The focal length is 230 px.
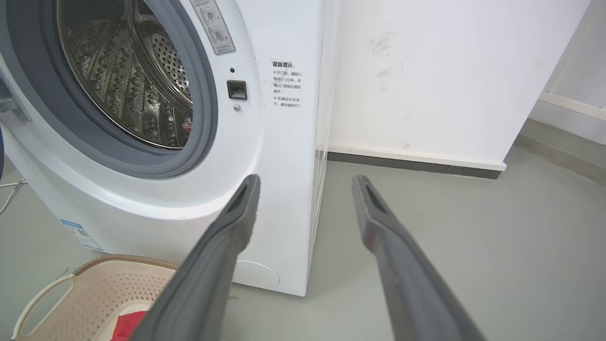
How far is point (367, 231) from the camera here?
0.295 feet

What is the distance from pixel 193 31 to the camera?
0.250m

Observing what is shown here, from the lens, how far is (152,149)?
17.95 inches

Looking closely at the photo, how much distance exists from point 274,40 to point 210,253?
0.212 meters

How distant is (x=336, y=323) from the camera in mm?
502

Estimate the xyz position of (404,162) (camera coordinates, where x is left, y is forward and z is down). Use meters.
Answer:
(-0.413, 0.936, -0.023)

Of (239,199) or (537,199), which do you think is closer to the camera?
(239,199)

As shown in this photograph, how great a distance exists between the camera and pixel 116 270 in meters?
0.464

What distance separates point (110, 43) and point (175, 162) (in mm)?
449

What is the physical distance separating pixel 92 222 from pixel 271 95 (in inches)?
21.16

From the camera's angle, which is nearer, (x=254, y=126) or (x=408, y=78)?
(x=254, y=126)

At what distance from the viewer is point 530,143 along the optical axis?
3.497 feet

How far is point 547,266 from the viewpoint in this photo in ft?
1.944

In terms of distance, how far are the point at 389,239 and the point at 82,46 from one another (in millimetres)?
654

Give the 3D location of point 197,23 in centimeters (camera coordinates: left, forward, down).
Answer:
(11.1, 24.2, -15.3)

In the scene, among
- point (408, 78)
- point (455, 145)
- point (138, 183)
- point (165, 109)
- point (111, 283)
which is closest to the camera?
point (138, 183)

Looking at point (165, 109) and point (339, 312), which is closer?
point (339, 312)

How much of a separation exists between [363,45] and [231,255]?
2.647ft

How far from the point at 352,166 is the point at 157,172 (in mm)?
740

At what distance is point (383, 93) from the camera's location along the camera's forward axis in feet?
2.627

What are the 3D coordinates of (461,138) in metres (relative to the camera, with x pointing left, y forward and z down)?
(-0.578, 0.829, -0.110)

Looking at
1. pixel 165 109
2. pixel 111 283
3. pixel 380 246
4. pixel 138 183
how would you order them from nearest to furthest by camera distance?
pixel 380 246, pixel 138 183, pixel 111 283, pixel 165 109

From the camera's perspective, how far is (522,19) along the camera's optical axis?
0.600 metres
